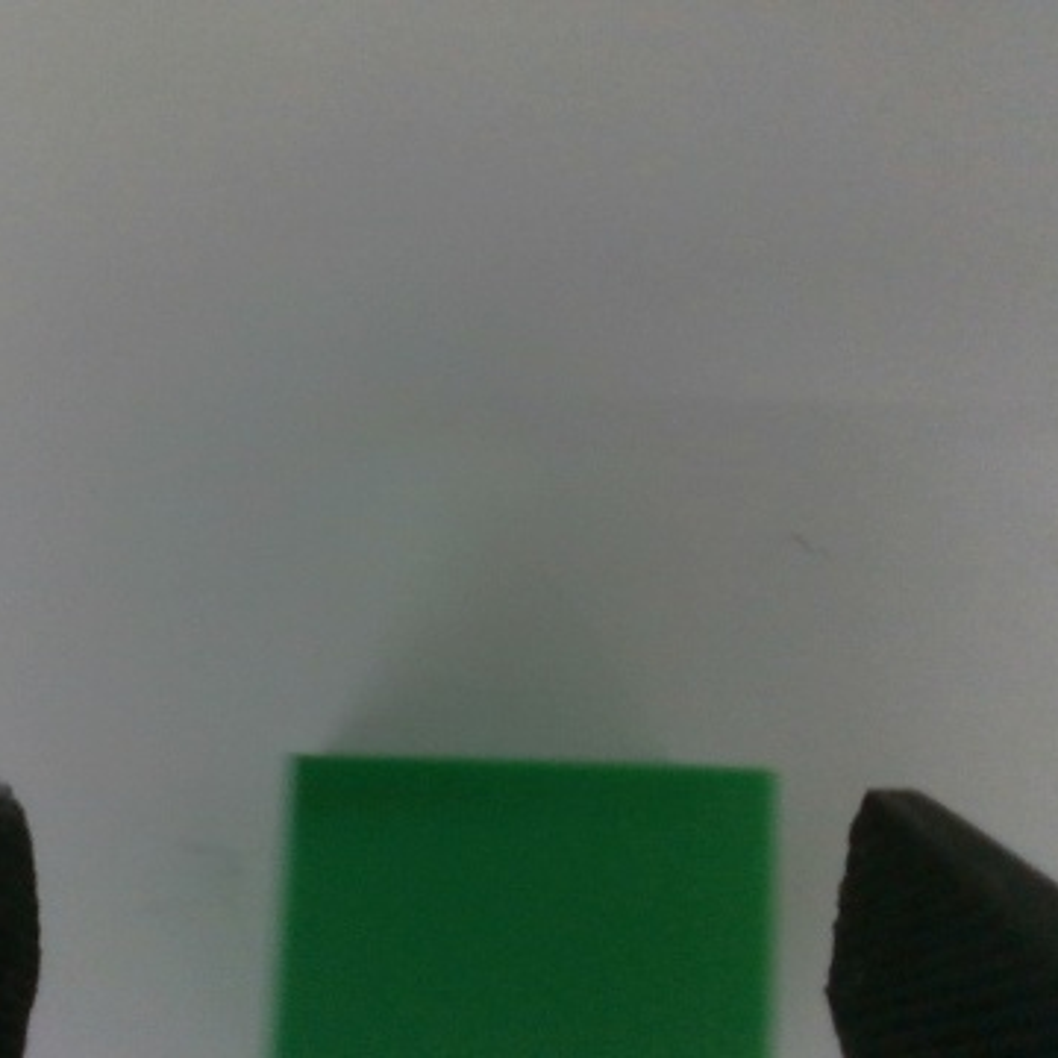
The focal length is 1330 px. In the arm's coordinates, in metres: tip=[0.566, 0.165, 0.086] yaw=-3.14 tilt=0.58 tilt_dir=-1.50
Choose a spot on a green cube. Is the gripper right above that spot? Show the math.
Green cube: at (530, 903)
Where the gripper would land: (439, 869)
Offset right in the picture ≈ 0.010 m
Offset up in the picture ≈ -0.003 m
Picture right, in the arm's axes = (cos(yaw), sin(yaw)) = (cos(-3.14), sin(-3.14)) = (-1.000, -0.002)
Picture up, in the arm's axes = (-sin(yaw), cos(yaw)) = (0.002, -1.000)
Move = offset right × picture right + offset up × picture up = 0.010 × (-1.000, -0.002) + (-0.003) × (0.002, -1.000) = (-0.010, 0.003) m
New position = tip + move = (0.566, 0.165) + (-0.010, 0.003) = (0.556, 0.168) m
Length of the move = √((-0.010)² + 0.003²) = 0.010 m
Lined up (within 0.02 m)? 0.010 < 0.02, so yes
